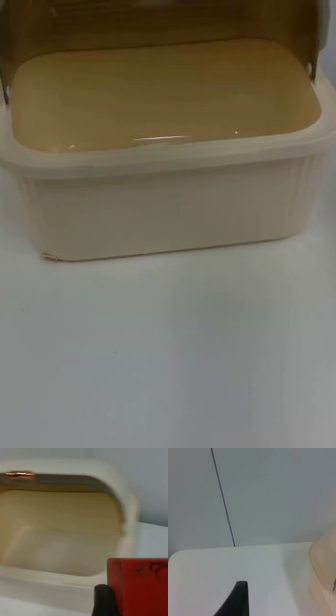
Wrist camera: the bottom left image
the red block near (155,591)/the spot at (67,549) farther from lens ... spot at (67,549)
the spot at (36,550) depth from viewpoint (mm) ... 631
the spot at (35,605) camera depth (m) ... 0.528
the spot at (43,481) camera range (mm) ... 418
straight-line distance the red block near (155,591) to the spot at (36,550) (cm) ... 56.2
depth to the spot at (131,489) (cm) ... 57.8
